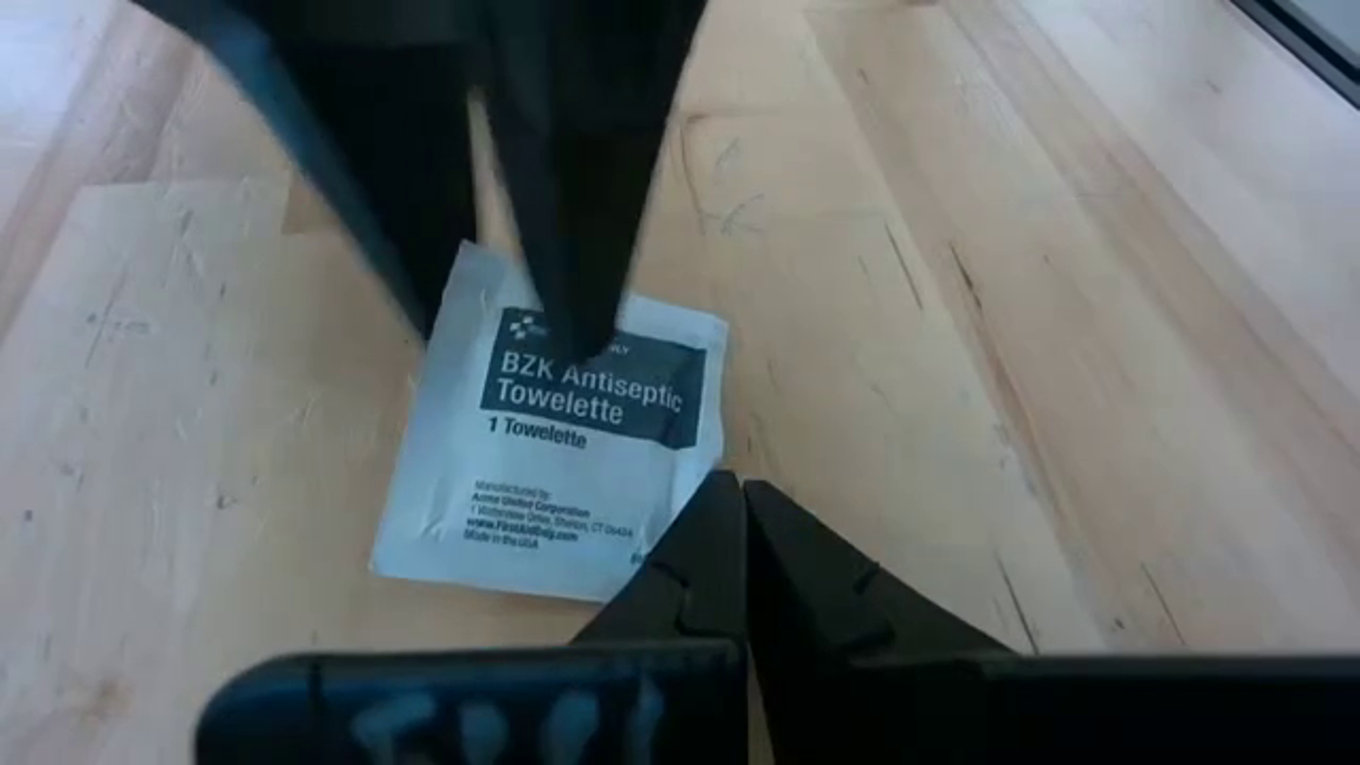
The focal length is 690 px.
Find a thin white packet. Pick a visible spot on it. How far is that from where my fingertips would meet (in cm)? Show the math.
Where the fingertips would meet: pixel (750, 508), depth ≈ 11.0 cm
Thin white packet: pixel (559, 453), depth ≈ 10.1 cm
Forward = object depth - fingertip depth = 10.1 - 11.0 = -0.9 cm
Right of the fingertips ≈ -2.9 cm
Down from the fingertips ≈ -1.0 cm
Straight-line distance = sqrt(forward^2 + right^2 + down^2) = sqrt((-0.9)^2 + (-2.9)^2 + (-1.0)^2) = 3.2 cm
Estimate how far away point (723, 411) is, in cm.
10.8
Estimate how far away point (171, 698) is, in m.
0.083
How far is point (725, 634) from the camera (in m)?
0.061
